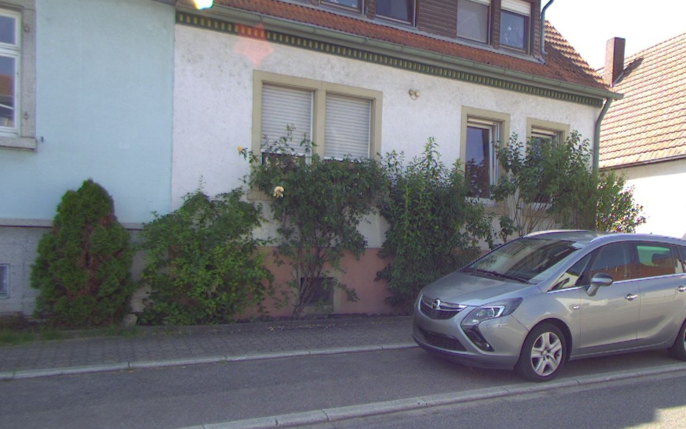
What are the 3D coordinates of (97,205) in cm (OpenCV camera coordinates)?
(-314, -10, 740)

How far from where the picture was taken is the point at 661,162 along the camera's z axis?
14.1 meters

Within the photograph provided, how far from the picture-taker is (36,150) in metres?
7.79

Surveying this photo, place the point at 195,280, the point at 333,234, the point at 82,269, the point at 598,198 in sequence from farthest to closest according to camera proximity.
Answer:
the point at 598,198, the point at 333,234, the point at 195,280, the point at 82,269

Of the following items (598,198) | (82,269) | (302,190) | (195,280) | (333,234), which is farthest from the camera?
(598,198)

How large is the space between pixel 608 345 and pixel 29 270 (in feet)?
23.8

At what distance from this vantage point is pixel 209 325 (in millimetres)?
7727

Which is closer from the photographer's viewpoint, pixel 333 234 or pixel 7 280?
pixel 7 280

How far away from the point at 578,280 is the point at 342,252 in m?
4.33

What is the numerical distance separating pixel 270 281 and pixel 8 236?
354 cm

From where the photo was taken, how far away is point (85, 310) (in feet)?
24.1

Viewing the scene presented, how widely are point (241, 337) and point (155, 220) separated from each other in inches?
90.4

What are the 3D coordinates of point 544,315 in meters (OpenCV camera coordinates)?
(2.30, 1.10, 5.98)

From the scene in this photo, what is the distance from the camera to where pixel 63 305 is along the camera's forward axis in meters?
7.18

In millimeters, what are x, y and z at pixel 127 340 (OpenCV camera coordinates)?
(-2576, 1465, 6762)

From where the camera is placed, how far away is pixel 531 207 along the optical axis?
1109 centimetres

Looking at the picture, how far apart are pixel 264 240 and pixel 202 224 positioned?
103cm

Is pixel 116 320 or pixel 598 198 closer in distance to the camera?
pixel 116 320

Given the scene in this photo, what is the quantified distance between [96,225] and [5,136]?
1.62 meters

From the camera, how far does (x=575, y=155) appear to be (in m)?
9.50

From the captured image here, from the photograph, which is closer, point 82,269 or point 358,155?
point 82,269

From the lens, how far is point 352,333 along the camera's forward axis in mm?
7503

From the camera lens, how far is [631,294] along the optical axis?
6.36 m
